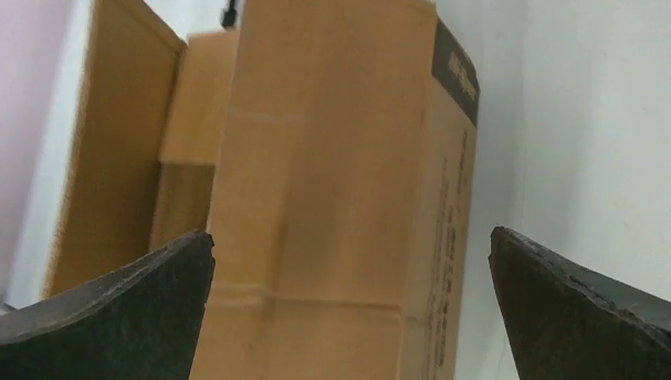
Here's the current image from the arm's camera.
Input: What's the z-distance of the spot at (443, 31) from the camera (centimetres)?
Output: 26 centimetres.
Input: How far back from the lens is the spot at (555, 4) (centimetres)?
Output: 34 centimetres.
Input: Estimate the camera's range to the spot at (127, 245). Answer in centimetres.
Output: 33 centimetres.
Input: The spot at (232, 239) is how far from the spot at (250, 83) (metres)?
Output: 0.07 metres.
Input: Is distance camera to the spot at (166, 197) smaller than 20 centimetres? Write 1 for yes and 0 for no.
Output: 0
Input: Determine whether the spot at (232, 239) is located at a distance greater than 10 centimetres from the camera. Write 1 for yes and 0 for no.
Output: 1
